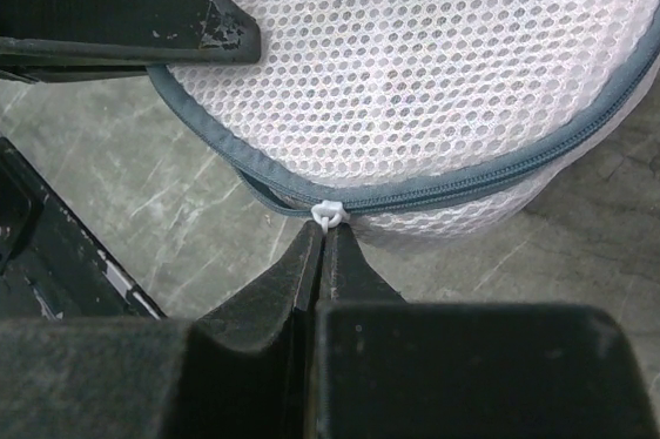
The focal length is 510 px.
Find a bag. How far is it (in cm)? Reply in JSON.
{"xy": [465, 9], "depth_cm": 13.0}
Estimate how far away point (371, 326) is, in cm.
3.3
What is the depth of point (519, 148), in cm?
12.4
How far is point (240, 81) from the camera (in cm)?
15.5
